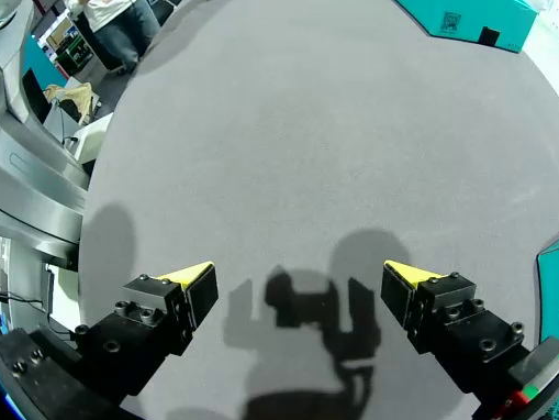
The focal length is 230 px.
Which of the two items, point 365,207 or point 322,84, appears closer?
point 365,207

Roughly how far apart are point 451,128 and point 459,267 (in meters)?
0.165

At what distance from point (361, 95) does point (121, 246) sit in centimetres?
35.9

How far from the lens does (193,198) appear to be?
9.69 inches

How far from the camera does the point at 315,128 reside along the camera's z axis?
244mm

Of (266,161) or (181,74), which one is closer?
(266,161)

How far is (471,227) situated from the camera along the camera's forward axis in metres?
0.177

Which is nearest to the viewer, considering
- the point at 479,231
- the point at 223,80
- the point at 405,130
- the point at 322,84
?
the point at 479,231

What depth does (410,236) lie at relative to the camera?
191 millimetres

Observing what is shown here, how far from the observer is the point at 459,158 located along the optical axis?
199 millimetres

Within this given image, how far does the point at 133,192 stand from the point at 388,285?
30.3cm

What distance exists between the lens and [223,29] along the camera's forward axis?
0.362 meters

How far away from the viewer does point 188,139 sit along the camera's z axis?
275mm

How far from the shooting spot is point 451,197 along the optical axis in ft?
0.626

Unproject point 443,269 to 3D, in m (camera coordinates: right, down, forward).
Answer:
(0.150, 0.061, 0.174)

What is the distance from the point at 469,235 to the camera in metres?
0.175

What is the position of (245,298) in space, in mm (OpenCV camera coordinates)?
(-32, 82, 204)

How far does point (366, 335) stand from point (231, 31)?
52.2cm

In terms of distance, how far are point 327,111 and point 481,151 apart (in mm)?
201

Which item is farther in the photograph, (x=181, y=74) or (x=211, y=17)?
(x=211, y=17)

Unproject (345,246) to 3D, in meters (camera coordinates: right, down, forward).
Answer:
(0.058, 0.034, 0.202)

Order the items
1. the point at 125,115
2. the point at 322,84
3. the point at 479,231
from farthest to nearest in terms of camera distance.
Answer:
1. the point at 125,115
2. the point at 322,84
3. the point at 479,231

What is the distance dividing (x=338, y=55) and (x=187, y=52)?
29.6 cm
